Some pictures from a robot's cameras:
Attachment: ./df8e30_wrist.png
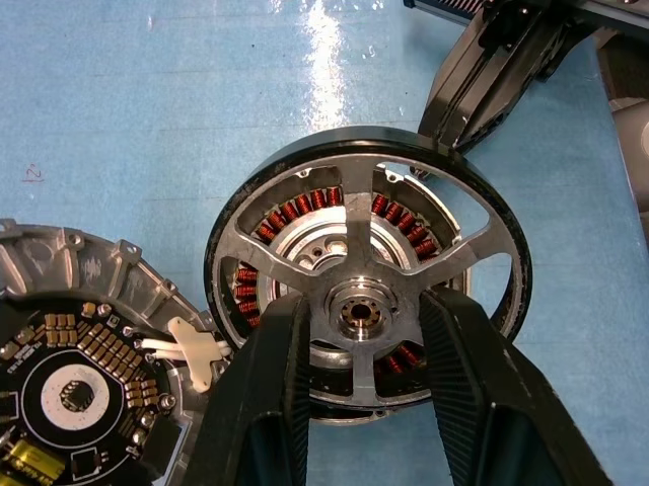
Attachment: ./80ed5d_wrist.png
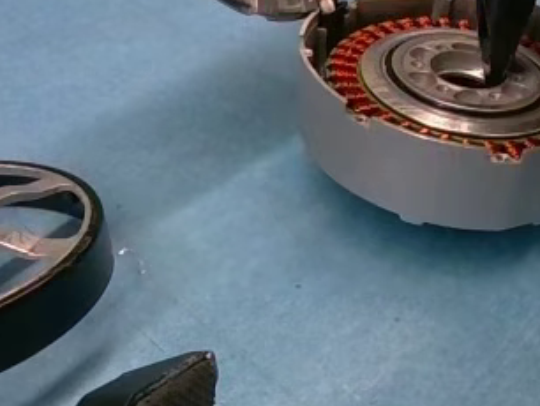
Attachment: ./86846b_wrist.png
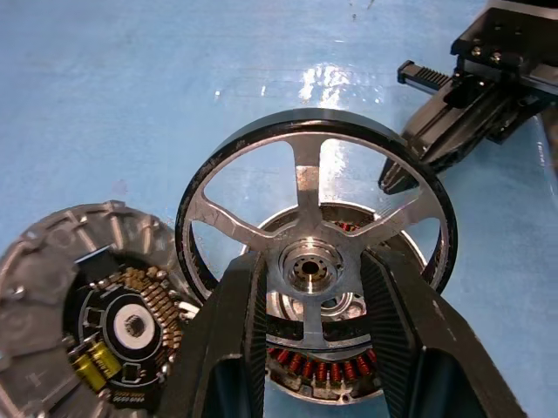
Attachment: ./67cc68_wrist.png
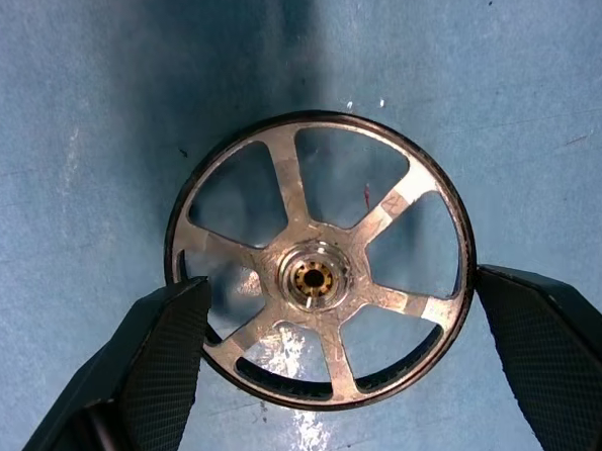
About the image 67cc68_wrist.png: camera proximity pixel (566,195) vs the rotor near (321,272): rotor near (321,272)
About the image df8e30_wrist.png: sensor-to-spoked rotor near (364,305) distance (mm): 99
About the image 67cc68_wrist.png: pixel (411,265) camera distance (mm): 145
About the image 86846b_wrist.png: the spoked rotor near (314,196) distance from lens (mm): 93
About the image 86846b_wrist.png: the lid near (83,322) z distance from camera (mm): 102
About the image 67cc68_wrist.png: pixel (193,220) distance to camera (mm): 121
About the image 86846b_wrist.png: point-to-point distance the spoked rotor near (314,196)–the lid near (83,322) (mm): 79
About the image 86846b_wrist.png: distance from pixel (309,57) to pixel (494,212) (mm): 208
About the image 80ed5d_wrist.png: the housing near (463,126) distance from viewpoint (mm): 170
